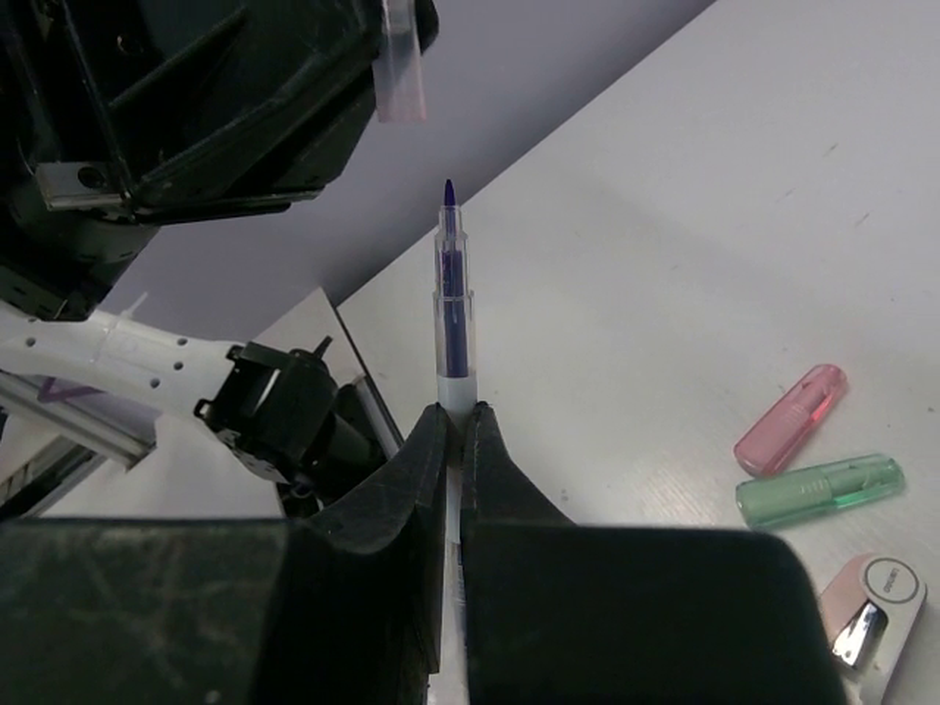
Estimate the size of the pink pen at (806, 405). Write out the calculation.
True span ≈ 8.7 cm
Edge pixels: (746, 470), (840, 369)
Span in pixels = sqrt((840 - 746)^2 + (470 - 369)^2) = 138 px
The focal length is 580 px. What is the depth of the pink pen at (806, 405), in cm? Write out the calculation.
Depth = focal length * true span / span in pixels = 580 * 8.7 / 138 = 36.6 cm
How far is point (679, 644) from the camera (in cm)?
3.0
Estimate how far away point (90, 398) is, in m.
0.649
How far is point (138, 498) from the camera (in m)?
0.643
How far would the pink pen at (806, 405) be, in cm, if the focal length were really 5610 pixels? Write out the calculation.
Depth = focal length * true span / span in pixels = 5610 * 8.7 / 138 = 353.7 cm
